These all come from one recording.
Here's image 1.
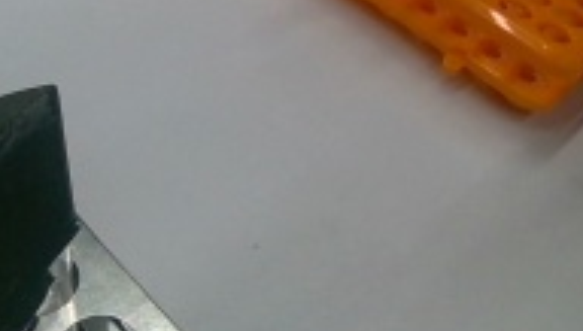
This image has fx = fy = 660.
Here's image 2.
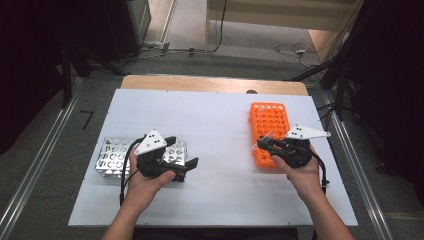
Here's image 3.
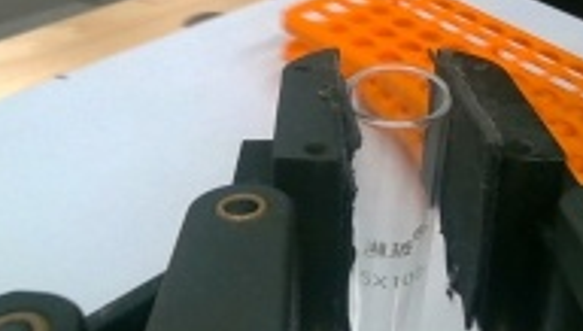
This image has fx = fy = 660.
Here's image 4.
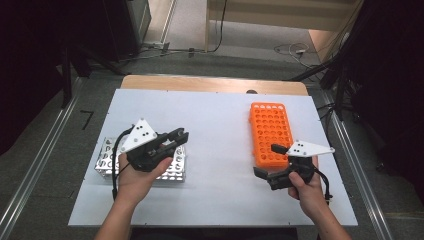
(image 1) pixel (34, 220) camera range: 8.3 centimetres
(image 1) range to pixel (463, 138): 32.5 centimetres
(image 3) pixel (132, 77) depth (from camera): 46.7 centimetres
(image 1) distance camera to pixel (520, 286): 27.3 centimetres
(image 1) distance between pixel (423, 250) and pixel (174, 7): 18.5 centimetres
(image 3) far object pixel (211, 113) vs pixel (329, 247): pixel (211, 113)
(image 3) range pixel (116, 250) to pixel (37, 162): 8.8 centimetres
